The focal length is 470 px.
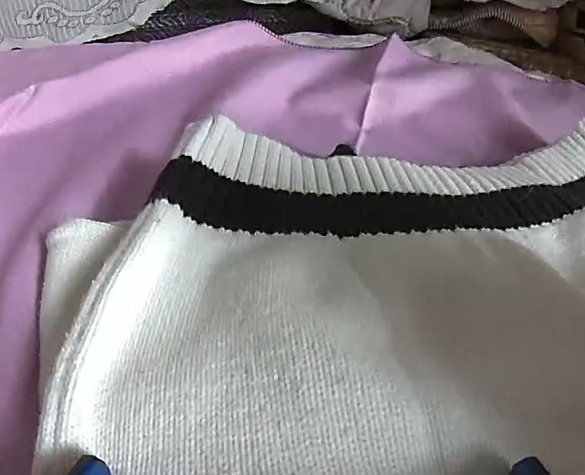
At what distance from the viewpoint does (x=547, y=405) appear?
11.6 centimetres

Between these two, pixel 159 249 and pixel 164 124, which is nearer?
pixel 159 249

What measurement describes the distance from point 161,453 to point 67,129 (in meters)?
0.249

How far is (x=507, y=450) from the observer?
10.5 cm

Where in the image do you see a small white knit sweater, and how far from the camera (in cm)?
(314,404), 11.5 cm

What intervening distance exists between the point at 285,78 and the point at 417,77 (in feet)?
0.296

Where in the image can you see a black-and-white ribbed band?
(390, 197)

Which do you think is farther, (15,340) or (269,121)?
(269,121)

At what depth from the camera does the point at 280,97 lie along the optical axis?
30.9 cm

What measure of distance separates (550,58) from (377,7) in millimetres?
201

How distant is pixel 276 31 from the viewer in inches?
19.31

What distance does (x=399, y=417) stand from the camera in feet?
0.367

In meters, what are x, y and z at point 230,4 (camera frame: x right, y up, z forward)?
(-0.069, 0.264, 0.481)

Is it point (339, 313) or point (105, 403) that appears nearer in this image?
point (105, 403)

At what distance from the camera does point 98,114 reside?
0.299 meters

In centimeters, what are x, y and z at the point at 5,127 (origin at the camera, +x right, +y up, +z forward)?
(-19.1, 8.3, 27.2)

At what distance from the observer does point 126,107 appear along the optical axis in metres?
0.304

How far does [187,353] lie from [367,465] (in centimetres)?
5.9

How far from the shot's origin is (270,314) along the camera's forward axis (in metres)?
0.142
